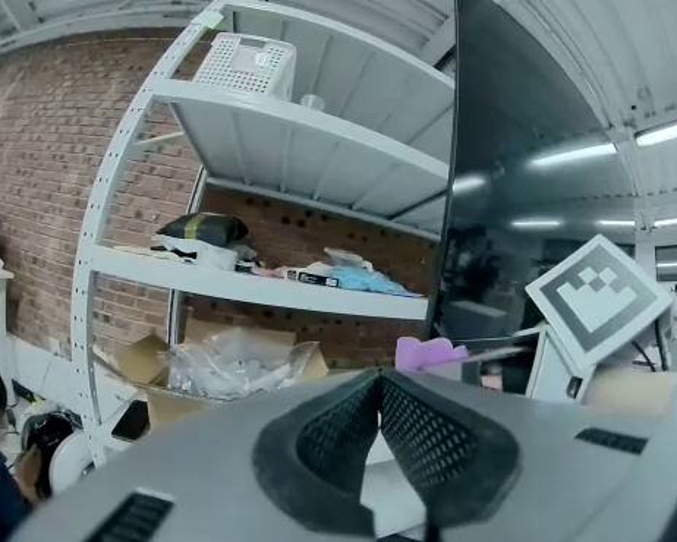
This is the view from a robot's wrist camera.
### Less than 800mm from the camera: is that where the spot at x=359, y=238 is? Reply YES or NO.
NO.

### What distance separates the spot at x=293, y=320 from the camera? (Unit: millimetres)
1106mm.

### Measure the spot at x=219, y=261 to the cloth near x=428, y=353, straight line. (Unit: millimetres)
536mm.

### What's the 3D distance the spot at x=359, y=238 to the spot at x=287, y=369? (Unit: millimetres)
824mm.

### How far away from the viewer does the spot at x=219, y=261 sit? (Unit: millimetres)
543mm.

